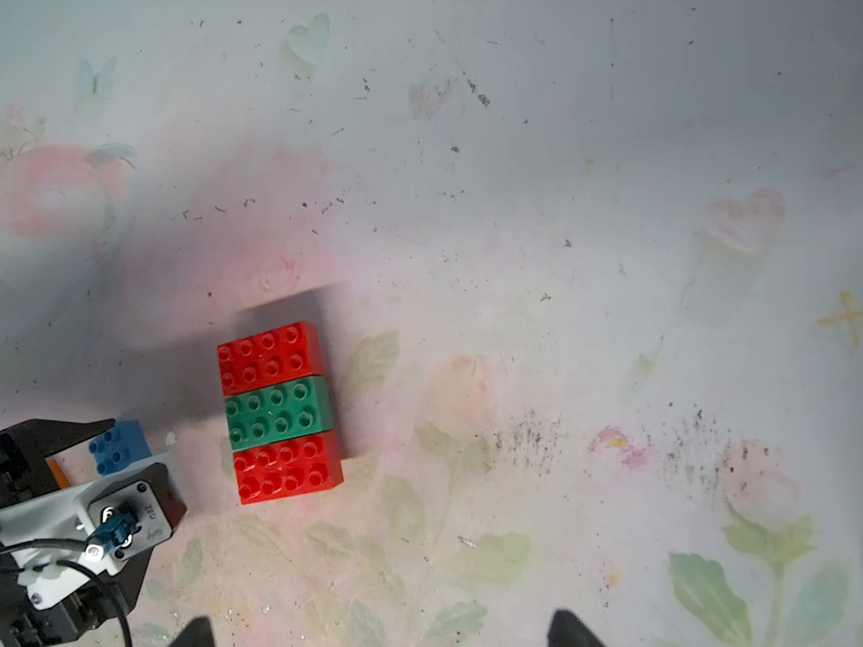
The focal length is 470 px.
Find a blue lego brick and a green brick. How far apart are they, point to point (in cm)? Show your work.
Blue lego brick: pixel (117, 449), depth ≈ 33.7 cm
Green brick: pixel (282, 411), depth ≈ 28.8 cm
Difference in the image plane ≈ 13.3 cm
Depth difference = 33.7 − 28.8 = 4.9 cm
Distance = √(difference in the image plane² + depth difference²) = √(13.3² + 4.9²) = 14.2 cm
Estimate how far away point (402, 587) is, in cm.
30.0
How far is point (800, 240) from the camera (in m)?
0.25
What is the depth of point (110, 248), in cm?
38.5
